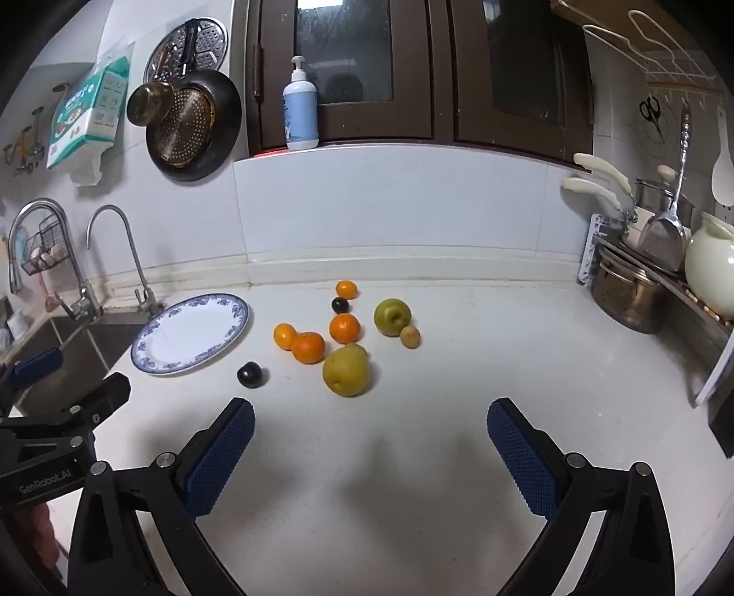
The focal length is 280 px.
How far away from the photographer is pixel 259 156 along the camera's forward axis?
41.9 cm

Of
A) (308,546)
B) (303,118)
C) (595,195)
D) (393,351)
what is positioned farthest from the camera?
(595,195)

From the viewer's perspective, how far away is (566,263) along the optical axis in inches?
19.61

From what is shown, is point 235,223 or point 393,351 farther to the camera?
point 235,223

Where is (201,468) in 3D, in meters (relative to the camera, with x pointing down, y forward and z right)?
(0.045, 0.063, -0.050)

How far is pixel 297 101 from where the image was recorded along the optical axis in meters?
0.363

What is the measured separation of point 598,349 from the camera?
0.328 meters

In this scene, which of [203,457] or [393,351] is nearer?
[203,457]

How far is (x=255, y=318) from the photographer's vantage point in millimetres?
427

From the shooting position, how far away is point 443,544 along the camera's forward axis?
0.153m

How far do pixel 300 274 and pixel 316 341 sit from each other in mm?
233

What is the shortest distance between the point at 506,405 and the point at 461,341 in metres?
0.279

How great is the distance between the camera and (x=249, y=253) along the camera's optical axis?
51.1 centimetres

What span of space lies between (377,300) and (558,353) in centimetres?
29.4

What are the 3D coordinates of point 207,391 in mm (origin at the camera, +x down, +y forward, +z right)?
(91, 290, -197)

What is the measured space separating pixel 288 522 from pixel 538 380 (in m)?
0.304

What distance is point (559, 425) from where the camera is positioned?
0.233 m

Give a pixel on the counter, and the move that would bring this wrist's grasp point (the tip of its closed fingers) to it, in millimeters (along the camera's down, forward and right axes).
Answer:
(367, 459), offset (89, 96, -5)
